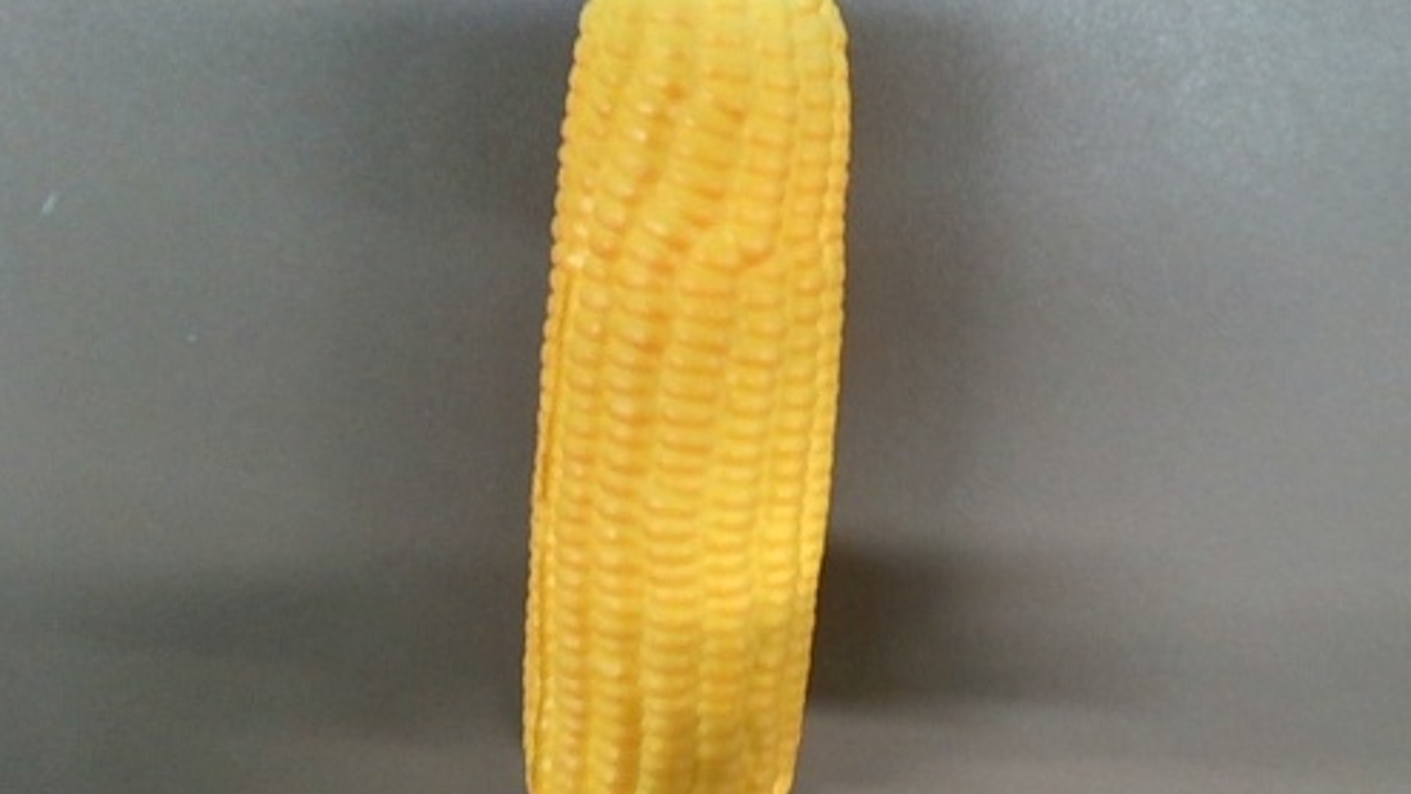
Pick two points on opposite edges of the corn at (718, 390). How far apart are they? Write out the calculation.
True size ≈ 4.5 cm
Endpoints: (544, 378), (835, 399)
Apparent size = √((835 - 544)² + (399 - 378)²) = 292 px
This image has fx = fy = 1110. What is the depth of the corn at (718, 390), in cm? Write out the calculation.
Depth = focal length · true size / apparent size = 1110 · 4.5 / 292 = 17.1 cm
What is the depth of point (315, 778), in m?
0.239
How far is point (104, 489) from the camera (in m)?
0.215
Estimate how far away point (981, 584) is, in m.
0.212
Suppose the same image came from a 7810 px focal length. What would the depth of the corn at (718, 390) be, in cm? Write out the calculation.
Depth = focal length · true size / apparent size = 7810 · 4.5 / 292 = 120.4 cm
